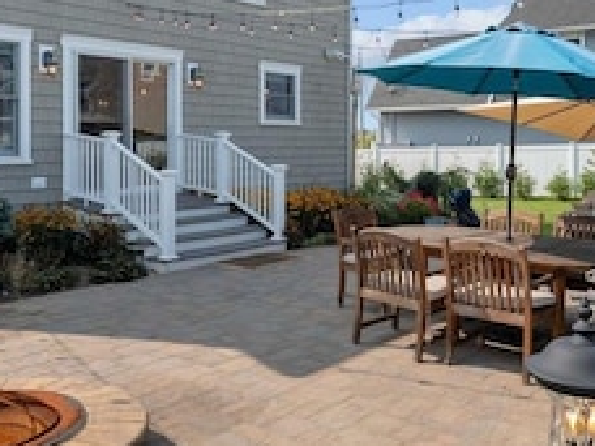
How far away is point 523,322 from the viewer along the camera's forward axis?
454cm

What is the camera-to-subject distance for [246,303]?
687 cm

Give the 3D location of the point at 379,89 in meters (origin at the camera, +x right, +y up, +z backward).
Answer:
(3.12, 5.05, -25.58)

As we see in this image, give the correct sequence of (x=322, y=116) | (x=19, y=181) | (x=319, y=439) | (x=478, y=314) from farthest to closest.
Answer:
(x=322, y=116) → (x=19, y=181) → (x=478, y=314) → (x=319, y=439)

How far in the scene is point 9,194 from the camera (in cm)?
900

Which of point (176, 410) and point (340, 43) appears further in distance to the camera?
point (340, 43)

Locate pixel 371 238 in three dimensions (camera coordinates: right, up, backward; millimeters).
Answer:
(589, -98, -5410)

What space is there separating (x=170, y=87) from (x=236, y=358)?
21.5 feet

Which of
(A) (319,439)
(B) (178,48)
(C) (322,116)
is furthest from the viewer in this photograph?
(C) (322,116)

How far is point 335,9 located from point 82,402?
1036cm

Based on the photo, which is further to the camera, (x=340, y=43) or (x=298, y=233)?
(x=340, y=43)

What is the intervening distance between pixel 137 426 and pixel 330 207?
7938mm

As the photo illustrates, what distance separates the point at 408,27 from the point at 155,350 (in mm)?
8568

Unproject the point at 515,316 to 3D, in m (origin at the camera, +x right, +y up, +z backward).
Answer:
(1.45, -0.60, -4.62)

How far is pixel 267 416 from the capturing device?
4.12 metres

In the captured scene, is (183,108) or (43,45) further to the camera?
(183,108)

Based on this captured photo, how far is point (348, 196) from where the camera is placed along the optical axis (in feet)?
39.1

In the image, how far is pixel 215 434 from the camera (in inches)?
153

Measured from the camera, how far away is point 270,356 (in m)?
5.24

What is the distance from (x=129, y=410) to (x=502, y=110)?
528 centimetres

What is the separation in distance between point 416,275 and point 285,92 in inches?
319

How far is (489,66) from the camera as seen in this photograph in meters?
4.62

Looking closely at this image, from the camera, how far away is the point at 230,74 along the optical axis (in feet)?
37.8
